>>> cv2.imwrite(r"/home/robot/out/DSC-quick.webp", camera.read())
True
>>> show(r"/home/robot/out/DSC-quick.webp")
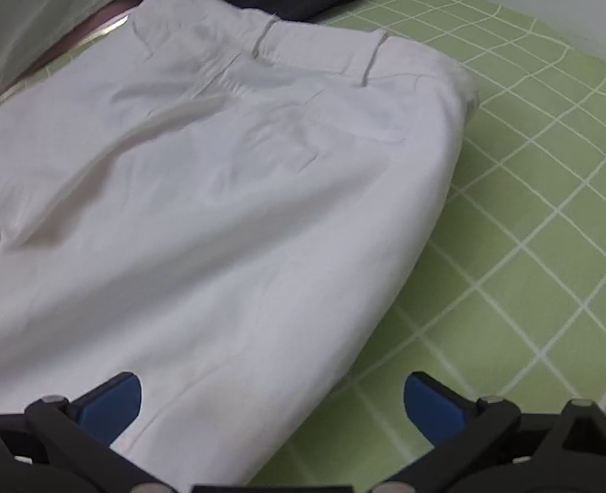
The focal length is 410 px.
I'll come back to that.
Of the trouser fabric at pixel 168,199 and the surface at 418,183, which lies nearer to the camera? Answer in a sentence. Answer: From the camera's viewpoint, the closer of the trouser fabric at pixel 168,199 and the surface at 418,183 is the surface at 418,183.
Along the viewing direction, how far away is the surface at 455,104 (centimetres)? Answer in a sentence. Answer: The surface at 455,104 lies at roughly 19.1 centimetres from the camera.
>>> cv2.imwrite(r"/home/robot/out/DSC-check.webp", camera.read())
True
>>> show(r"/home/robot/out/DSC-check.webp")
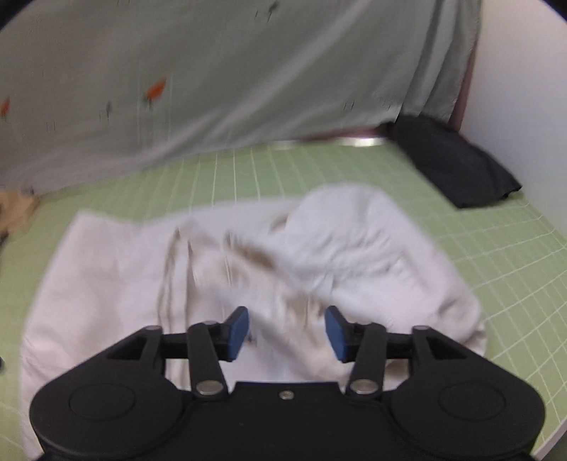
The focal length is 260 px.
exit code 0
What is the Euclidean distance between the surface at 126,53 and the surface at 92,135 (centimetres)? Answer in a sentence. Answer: The real-world distance between the surface at 126,53 and the surface at 92,135 is approximately 21.2 centimetres.
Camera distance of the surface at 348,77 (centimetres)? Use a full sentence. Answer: The distance from the camera to the surface at 348,77 comes out to 47.5 centimetres.
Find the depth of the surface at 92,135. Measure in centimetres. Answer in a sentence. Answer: The camera sees the surface at 92,135 at a depth of 45.0 centimetres.
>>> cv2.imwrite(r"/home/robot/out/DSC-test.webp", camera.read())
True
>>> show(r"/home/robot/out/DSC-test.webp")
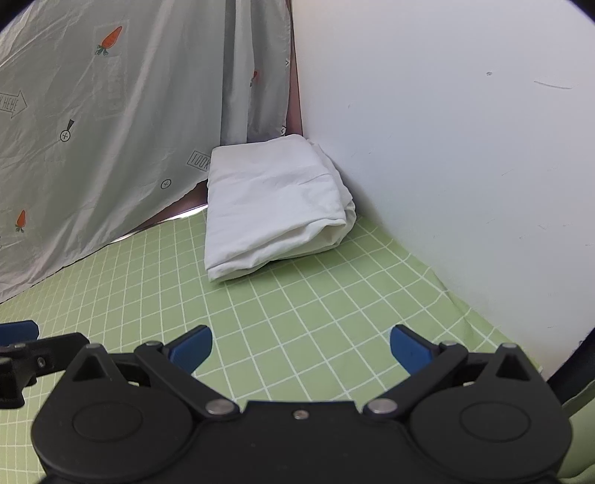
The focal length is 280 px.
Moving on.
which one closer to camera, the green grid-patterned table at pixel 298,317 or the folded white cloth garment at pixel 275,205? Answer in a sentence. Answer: In the depth comparison of the green grid-patterned table at pixel 298,317 and the folded white cloth garment at pixel 275,205, the closer one is the green grid-patterned table.
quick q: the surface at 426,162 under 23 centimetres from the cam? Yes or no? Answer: no
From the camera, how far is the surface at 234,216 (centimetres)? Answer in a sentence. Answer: The z-distance from the camera to the surface at 234,216 is 43.5 centimetres.
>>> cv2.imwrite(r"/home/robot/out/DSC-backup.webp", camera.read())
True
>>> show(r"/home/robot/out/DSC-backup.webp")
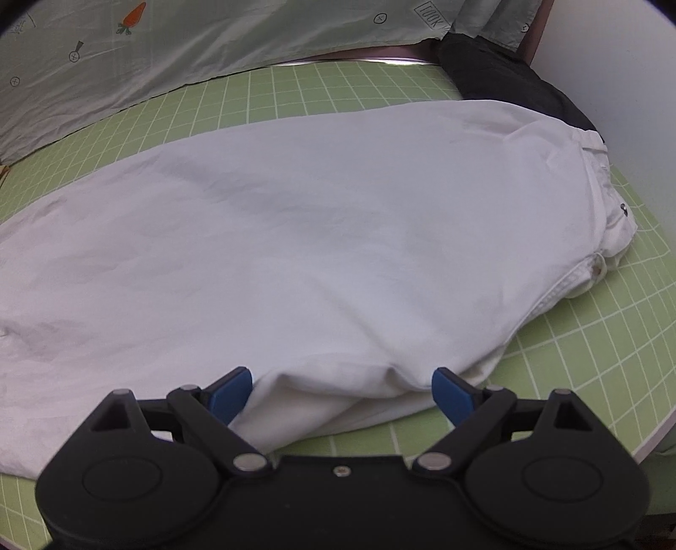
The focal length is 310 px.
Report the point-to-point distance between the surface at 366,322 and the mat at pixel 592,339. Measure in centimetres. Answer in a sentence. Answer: In the real scene, the surface at 366,322 and the mat at pixel 592,339 are separated by 20.8 centimetres, point to point.
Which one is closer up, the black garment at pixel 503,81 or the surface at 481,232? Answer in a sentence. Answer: From the camera's viewpoint, the closer of the black garment at pixel 503,81 and the surface at 481,232 is the surface at 481,232.
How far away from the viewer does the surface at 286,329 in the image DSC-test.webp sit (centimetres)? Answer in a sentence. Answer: From the lens, the surface at 286,329 in the image DSC-test.webp is about 30.9 centimetres away.
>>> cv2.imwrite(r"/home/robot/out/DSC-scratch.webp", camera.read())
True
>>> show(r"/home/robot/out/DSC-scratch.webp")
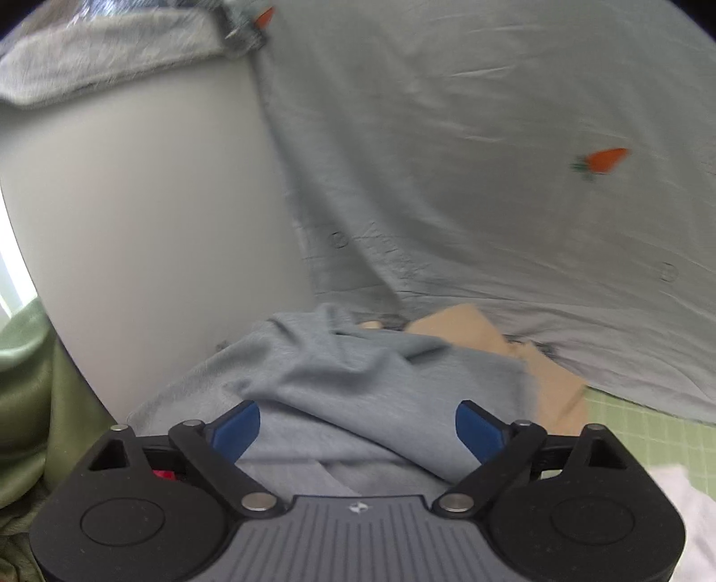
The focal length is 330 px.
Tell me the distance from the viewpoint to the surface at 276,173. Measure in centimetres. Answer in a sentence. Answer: From the viewpoint of this photo, the surface at 276,173 is 45.7 centimetres away.
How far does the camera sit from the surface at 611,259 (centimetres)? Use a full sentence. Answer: The distance from the camera to the surface at 611,259 comes out to 33.1 centimetres.
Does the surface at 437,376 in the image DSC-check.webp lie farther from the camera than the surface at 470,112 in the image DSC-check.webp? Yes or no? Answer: no
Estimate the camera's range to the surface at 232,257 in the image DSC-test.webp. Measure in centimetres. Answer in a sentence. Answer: The surface at 232,257 in the image DSC-test.webp lies at roughly 37.0 centimetres from the camera.
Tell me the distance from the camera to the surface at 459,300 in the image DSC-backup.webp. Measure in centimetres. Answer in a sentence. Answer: The estimated depth of the surface at 459,300 in the image DSC-backup.webp from the camera is 18.5 centimetres.
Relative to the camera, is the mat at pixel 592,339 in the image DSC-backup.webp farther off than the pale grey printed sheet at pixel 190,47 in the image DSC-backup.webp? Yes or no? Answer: no
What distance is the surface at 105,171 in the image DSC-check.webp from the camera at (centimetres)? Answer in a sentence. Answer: Along the camera's viewing axis, the surface at 105,171 in the image DSC-check.webp is 49.9 centimetres out.
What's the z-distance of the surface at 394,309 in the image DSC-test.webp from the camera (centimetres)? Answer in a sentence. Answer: The camera sees the surface at 394,309 in the image DSC-test.webp at a depth of 30.7 centimetres.
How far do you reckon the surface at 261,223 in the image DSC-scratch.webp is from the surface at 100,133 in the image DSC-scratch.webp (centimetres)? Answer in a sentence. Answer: Between the surface at 261,223 in the image DSC-scratch.webp and the surface at 100,133 in the image DSC-scratch.webp, the distance is 26.8 centimetres.
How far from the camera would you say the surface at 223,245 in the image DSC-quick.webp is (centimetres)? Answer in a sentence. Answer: From the look of it, the surface at 223,245 in the image DSC-quick.webp is 19.8 centimetres from the camera.
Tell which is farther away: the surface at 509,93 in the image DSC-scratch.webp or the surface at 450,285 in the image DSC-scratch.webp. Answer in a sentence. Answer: Between the surface at 450,285 in the image DSC-scratch.webp and the surface at 509,93 in the image DSC-scratch.webp, the one that lies farther from the camera is the surface at 450,285 in the image DSC-scratch.webp.
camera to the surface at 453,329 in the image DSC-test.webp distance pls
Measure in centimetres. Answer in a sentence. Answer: From the lens, the surface at 453,329 in the image DSC-test.webp is about 26.8 centimetres away.
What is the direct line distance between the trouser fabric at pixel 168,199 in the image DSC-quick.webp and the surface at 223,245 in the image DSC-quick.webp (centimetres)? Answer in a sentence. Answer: The direct distance between the trouser fabric at pixel 168,199 in the image DSC-quick.webp and the surface at 223,245 in the image DSC-quick.webp works out to 6.2 centimetres.
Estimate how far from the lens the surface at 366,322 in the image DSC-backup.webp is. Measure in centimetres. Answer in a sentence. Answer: Looking through the camera, the surface at 366,322 in the image DSC-backup.webp is about 18.5 centimetres away.
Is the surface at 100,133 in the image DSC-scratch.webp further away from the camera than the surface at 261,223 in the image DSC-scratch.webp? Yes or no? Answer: no
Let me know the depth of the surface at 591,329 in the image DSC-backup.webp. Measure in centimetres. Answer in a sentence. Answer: The surface at 591,329 in the image DSC-backup.webp lies at roughly 21.5 centimetres from the camera.
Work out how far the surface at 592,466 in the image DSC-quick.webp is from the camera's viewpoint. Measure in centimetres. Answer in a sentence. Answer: The surface at 592,466 in the image DSC-quick.webp appears at a camera distance of 5.2 centimetres.
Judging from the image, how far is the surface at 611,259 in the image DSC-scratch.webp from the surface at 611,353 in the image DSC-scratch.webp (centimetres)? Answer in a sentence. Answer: The vector from the surface at 611,259 in the image DSC-scratch.webp to the surface at 611,353 in the image DSC-scratch.webp has a length of 13.9 centimetres.
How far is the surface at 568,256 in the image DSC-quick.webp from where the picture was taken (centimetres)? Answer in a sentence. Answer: The camera is separated from the surface at 568,256 in the image DSC-quick.webp by 20.4 centimetres.
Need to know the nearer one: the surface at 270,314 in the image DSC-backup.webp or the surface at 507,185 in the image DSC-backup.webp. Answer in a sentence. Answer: The nearer to the camera, of the surface at 270,314 in the image DSC-backup.webp and the surface at 507,185 in the image DSC-backup.webp, is the surface at 270,314 in the image DSC-backup.webp.
